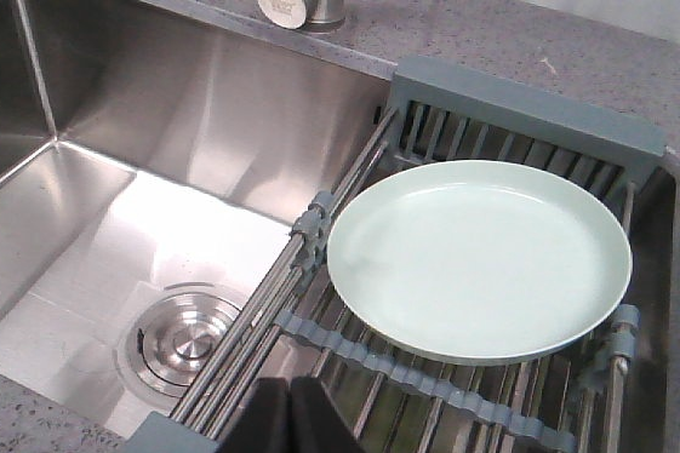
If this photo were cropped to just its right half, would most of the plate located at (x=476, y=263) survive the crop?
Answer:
yes
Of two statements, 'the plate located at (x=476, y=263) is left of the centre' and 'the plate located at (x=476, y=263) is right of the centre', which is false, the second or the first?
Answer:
the first
